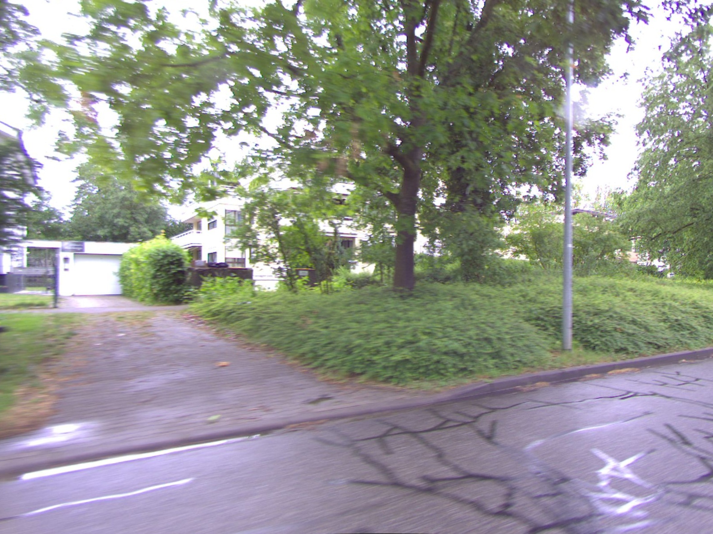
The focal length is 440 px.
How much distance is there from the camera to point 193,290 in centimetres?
1482

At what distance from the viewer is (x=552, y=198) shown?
57.1 feet

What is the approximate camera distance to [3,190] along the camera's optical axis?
8658 mm

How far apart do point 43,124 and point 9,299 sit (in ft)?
42.5

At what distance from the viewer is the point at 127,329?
1033cm

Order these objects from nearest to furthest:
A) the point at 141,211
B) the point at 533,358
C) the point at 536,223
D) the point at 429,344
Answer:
the point at 429,344, the point at 533,358, the point at 536,223, the point at 141,211

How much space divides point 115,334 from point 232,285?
5.69m

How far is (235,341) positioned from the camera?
9.31m

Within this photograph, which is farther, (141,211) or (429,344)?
(141,211)

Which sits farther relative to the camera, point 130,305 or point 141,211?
point 141,211

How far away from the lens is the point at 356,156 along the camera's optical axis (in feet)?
18.3

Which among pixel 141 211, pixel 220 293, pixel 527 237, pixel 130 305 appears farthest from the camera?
pixel 141 211

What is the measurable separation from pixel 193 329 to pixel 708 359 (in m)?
11.0

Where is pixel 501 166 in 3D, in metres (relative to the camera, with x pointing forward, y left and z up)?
(7.46, -2.52, 1.67)

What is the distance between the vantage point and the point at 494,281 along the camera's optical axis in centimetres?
1275

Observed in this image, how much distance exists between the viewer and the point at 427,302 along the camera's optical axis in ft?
26.7

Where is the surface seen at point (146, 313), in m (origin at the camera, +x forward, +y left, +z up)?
(12.87, 5.93, -1.26)

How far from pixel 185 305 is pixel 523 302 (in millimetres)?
10226

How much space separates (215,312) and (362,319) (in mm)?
5964

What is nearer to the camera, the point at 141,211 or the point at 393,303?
the point at 393,303

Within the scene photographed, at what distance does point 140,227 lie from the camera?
1801 inches

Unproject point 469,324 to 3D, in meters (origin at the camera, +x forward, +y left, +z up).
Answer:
(7.14, -1.86, -0.91)

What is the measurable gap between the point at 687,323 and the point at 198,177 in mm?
12163
